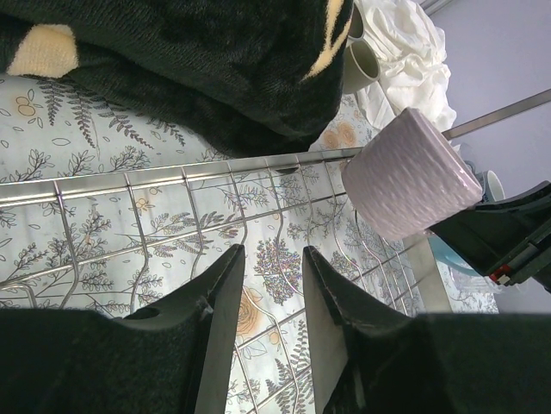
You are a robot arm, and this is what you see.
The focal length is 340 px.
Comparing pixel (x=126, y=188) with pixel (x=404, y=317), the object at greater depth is pixel (x=126, y=188).
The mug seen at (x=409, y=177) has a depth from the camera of twenty-seven centimetres.
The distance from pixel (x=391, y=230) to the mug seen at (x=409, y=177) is five centimetres.
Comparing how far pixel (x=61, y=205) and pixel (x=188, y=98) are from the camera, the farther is pixel (x=188, y=98).
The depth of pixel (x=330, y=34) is twenty-one centimetres.
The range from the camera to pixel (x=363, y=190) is thirty centimetres.
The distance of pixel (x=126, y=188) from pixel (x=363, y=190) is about twenty centimetres.
